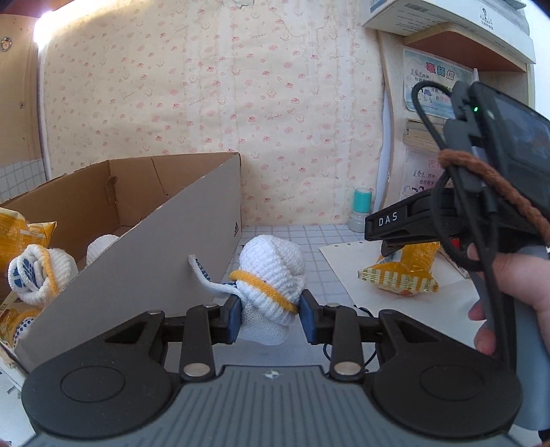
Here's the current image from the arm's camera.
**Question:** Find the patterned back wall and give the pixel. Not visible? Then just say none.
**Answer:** column 212, row 103

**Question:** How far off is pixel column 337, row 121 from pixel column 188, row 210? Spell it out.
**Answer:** Twenty-five centimetres.

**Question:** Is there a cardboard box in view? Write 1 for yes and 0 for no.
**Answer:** 1

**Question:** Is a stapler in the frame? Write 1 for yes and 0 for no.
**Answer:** 0

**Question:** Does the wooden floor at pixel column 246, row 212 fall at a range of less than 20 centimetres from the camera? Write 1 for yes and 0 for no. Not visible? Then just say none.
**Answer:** none

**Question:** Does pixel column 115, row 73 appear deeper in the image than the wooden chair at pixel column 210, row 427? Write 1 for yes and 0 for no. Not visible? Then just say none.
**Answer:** none

